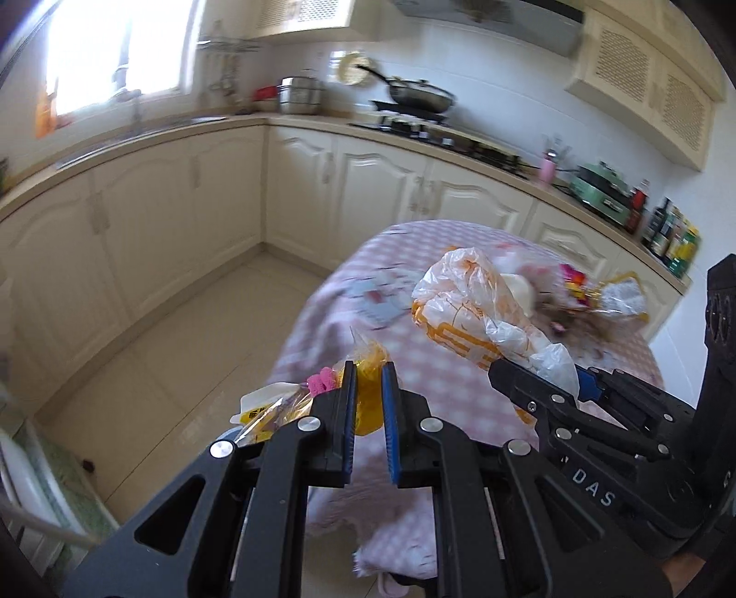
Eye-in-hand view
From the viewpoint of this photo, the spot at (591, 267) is 82.5 centimeters away.
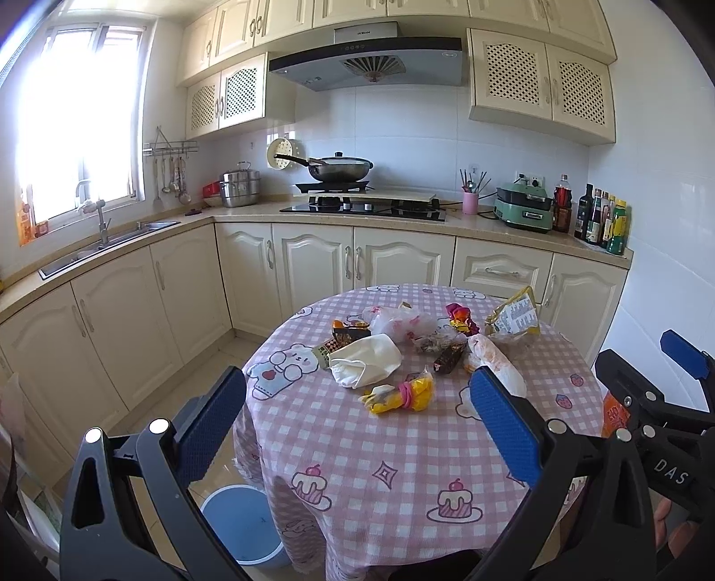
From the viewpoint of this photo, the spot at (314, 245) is 119.7 centimeters away.
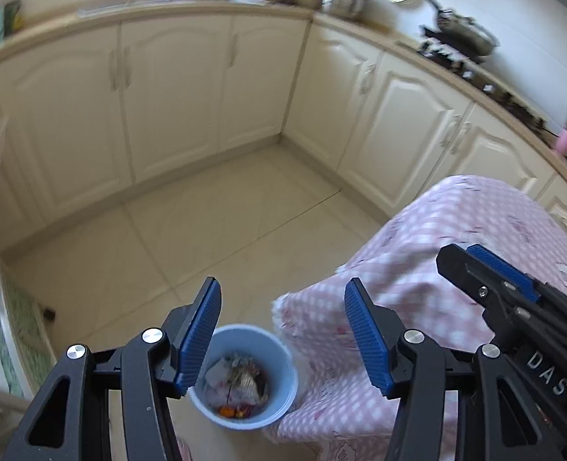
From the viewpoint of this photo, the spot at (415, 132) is 96.0 centimeters away.
